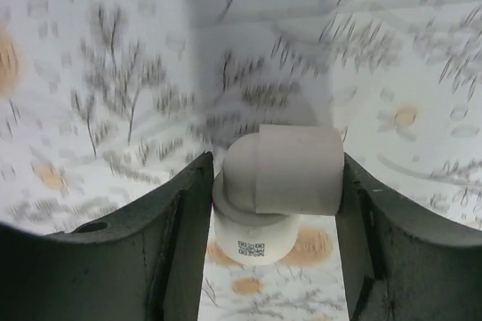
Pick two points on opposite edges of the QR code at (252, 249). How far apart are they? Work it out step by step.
True size ≈ 1.0 cm
Edges: (238, 248), (263, 251)
Size in pixels = √((263 - 238)² + (251 - 248)²) = 25 px
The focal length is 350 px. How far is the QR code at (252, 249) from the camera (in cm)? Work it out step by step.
Depth = focal length · true size / size in pixels = 350 · 1.0 / 25 = 14.0 cm
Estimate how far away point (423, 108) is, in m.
0.145
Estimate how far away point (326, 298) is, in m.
0.236
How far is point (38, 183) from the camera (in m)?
0.177
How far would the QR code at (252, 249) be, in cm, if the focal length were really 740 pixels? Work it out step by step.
Depth = focal length · true size / size in pixels = 740 · 1.0 / 25 = 29.6 cm
